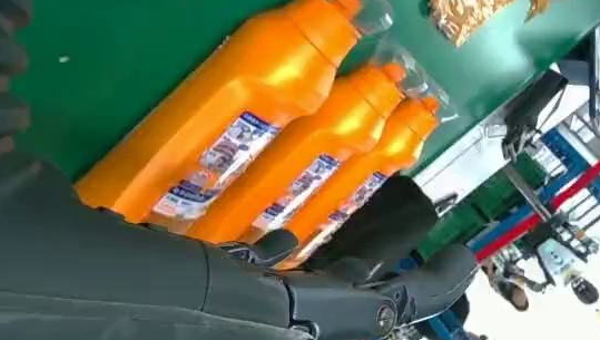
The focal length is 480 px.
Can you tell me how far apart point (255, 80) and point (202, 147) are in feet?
0.191

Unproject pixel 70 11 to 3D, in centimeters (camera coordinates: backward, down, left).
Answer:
(-26.9, -8.5, 12.2)

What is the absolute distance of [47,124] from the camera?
1.072 feet

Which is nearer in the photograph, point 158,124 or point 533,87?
point 158,124

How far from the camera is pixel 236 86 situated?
0.311m

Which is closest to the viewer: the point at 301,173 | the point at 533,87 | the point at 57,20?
the point at 57,20

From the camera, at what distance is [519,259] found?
383.2cm

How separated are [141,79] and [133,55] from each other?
2.4 cm

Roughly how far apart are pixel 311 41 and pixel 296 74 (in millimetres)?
23

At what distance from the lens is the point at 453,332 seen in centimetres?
281.6

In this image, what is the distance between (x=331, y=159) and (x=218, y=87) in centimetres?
15.8

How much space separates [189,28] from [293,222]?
286mm

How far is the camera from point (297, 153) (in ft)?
1.392

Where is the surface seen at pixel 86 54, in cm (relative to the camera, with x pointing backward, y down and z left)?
(-29.7, -6.9, 12.5)

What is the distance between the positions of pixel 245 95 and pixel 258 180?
134mm

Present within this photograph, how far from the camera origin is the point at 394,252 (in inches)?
29.60

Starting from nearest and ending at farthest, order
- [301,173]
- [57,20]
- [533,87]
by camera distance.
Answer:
[57,20], [301,173], [533,87]

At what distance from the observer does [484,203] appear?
2.572 meters

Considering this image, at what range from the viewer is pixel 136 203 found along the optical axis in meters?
0.343

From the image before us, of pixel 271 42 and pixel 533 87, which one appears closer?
pixel 271 42

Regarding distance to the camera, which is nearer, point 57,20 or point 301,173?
point 57,20

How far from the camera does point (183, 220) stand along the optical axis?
14.69 inches

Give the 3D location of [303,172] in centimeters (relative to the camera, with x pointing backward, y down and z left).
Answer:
(-44.1, 0.2, -0.4)
